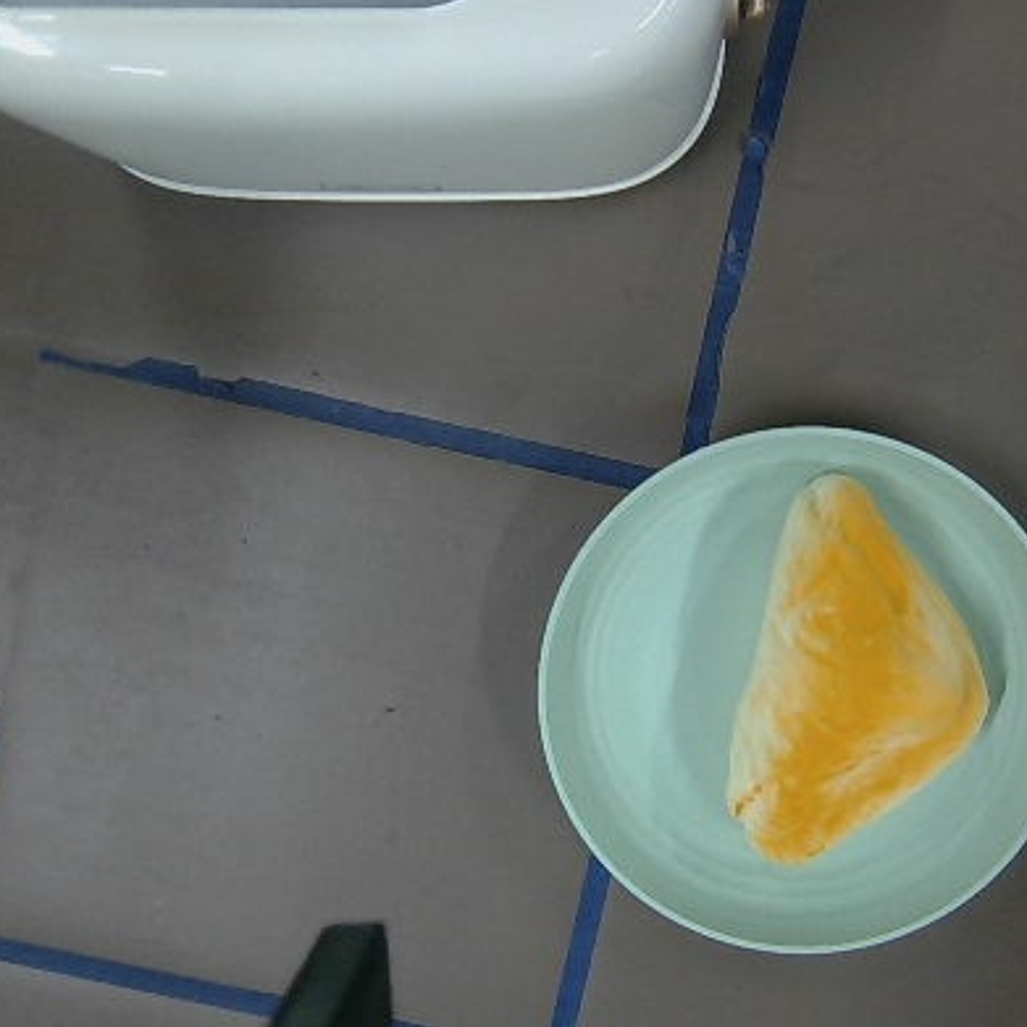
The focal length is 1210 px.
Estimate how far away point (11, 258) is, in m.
0.457
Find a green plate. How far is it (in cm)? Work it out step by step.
Position in the image: (652, 621)
Edges: (806, 429), (806, 952)
Size in pixels = 952 - 429 = 523 px
Actual size ~ 20.1 cm
Depth = focal length * actual size / size in pixels = 1210 * 20.1 / 523 = 46.5 cm
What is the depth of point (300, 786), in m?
0.477
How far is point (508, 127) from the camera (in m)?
0.328
